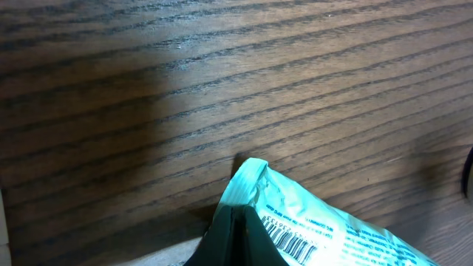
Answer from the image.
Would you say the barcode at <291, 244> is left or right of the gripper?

right

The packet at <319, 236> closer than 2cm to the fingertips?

no

